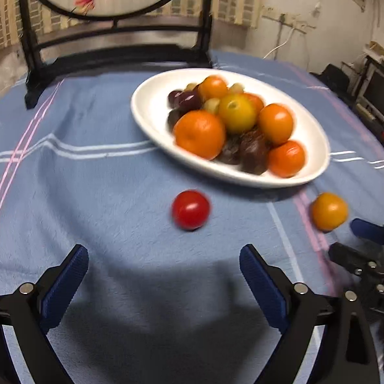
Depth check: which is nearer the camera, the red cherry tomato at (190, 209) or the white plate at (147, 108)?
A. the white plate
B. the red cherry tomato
B.
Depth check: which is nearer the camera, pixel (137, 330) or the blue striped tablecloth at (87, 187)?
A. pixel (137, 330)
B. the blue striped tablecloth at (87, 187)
A.
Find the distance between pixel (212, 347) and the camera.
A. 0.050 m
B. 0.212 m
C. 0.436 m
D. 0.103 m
D.
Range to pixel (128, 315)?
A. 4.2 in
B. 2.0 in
A.
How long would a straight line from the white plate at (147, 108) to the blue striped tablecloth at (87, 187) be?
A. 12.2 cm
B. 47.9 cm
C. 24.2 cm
A.
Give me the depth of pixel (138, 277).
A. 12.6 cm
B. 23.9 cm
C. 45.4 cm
A.
